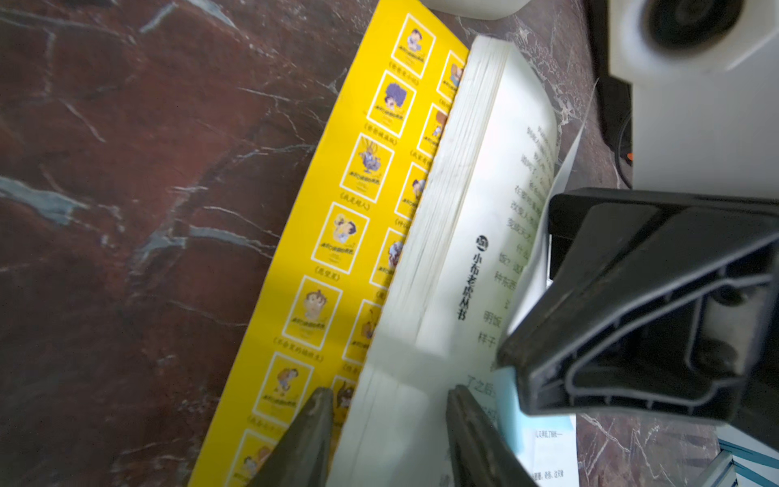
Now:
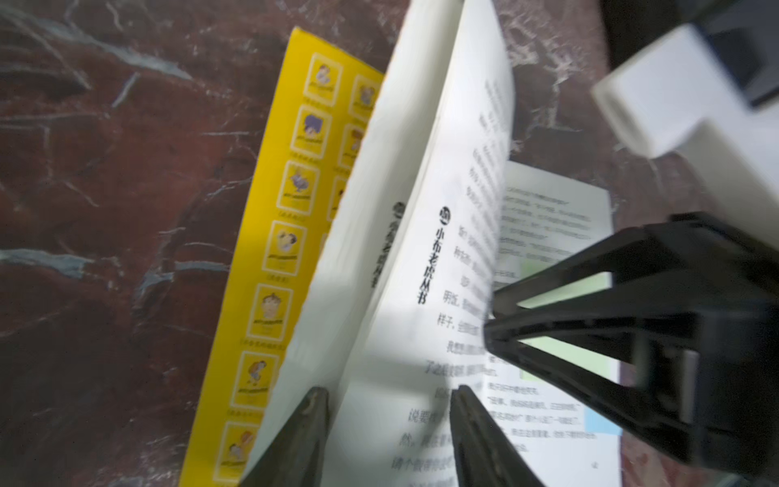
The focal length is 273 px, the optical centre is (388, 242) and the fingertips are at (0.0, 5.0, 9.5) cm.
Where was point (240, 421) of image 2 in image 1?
[260, 432]
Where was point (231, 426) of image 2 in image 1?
[249, 436]
